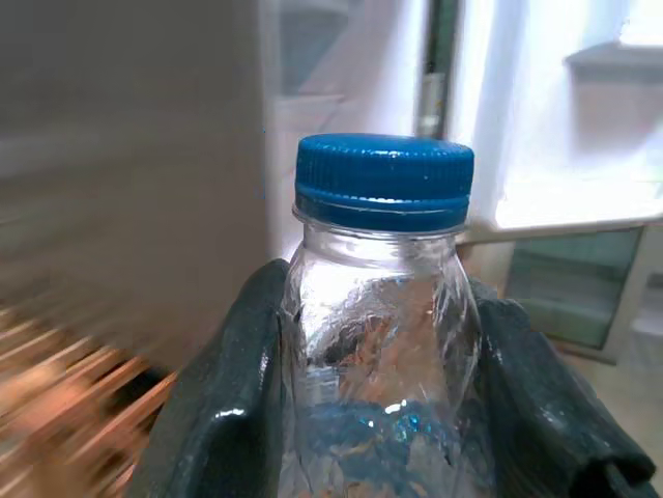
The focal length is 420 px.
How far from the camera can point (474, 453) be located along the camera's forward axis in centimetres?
7.1

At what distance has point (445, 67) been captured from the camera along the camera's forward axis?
0.534m

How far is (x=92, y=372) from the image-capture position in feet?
1.200

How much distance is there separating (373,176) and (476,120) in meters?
0.530

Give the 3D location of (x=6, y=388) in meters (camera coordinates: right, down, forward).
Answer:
(-0.271, 0.116, 0.346)

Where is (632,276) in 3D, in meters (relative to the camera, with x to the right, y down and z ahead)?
(0.870, 0.083, 1.227)

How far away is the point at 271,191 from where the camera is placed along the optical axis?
25.5 centimetres

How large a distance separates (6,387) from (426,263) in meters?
0.414

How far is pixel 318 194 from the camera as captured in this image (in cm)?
7.0

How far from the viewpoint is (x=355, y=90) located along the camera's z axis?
58.1 cm

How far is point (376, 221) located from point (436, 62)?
0.535 metres

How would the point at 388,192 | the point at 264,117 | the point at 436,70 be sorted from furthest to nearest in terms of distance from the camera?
the point at 436,70 > the point at 264,117 > the point at 388,192

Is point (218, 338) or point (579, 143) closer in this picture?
point (218, 338)

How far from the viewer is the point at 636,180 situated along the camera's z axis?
654 mm

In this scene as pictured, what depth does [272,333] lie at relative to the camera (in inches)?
2.74

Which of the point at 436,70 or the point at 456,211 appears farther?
the point at 436,70

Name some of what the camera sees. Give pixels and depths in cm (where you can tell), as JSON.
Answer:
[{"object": "blue cap", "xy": [383, 180], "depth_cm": 6.5}, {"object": "clear water bottle", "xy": [378, 343]}]

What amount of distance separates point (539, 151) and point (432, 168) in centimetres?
59.4
